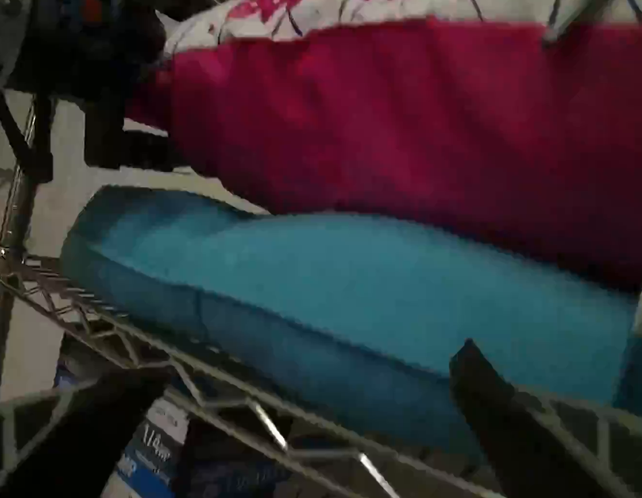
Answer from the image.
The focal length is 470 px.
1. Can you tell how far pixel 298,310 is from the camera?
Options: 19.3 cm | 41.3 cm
19.3 cm
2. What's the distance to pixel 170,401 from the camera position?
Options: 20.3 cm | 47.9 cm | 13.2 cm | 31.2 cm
31.2 cm
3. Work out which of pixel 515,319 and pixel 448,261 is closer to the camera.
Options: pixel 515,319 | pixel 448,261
pixel 515,319
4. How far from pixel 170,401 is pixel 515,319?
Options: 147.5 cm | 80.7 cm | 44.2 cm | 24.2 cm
24.2 cm
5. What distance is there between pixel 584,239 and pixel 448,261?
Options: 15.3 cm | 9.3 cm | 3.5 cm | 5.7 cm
5.7 cm
